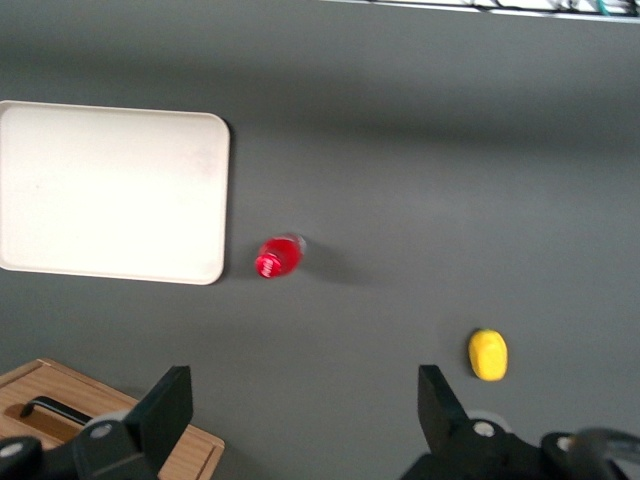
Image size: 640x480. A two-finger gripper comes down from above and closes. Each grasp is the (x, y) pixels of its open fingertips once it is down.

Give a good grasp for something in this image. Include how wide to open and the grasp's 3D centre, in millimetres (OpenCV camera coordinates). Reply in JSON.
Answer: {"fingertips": [[273, 287], [279, 236]], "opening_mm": 62, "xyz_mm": [-57, 26, 460]}

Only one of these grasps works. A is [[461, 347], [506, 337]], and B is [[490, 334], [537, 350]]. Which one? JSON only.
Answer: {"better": "A", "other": "finger_hits_object"}

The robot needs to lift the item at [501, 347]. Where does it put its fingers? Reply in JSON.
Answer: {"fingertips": [[462, 362], [507, 340]]}

